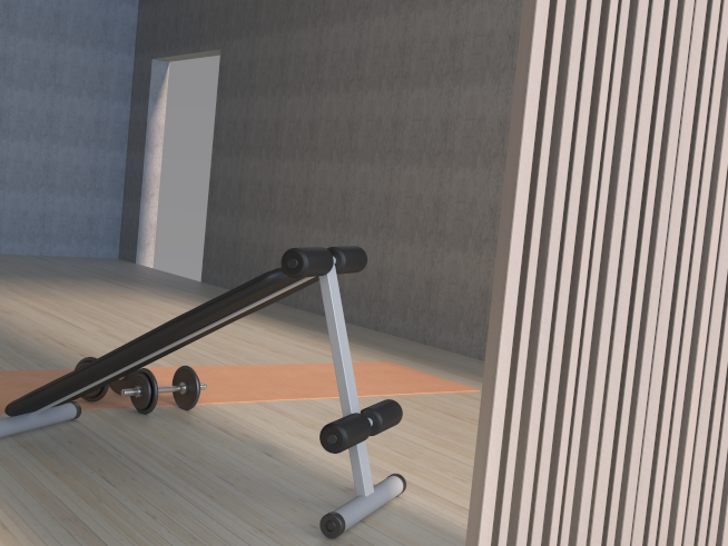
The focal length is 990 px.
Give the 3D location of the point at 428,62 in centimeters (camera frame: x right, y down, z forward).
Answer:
(41, -134, 632)

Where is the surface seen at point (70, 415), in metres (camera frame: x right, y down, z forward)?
(-1.04, 0.51, 3.46)

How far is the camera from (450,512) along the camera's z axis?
2947 mm

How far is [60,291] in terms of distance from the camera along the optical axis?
23.1ft

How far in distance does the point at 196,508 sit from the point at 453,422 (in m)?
1.66

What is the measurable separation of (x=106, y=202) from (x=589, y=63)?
9.29 m

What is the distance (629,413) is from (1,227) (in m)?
8.95

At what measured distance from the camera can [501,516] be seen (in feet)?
4.13

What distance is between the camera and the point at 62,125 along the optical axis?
9676 mm

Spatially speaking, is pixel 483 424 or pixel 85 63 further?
pixel 85 63

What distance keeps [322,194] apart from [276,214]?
2.09 ft

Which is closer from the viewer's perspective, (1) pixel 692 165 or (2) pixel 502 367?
(2) pixel 502 367

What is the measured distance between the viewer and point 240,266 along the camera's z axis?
815cm

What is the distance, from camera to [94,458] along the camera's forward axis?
3074 millimetres

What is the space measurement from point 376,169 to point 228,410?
10.3 ft

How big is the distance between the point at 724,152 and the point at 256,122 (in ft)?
22.3

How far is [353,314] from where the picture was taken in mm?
6881

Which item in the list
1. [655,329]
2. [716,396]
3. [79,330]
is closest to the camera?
[655,329]

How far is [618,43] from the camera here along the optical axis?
128 centimetres

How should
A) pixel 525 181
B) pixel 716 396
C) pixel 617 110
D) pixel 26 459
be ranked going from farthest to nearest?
pixel 26 459 → pixel 716 396 → pixel 617 110 → pixel 525 181

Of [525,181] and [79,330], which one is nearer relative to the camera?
[525,181]

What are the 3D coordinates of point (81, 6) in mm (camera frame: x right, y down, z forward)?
(-2813, -2668, 9641)

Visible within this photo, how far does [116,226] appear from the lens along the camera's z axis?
1015 centimetres
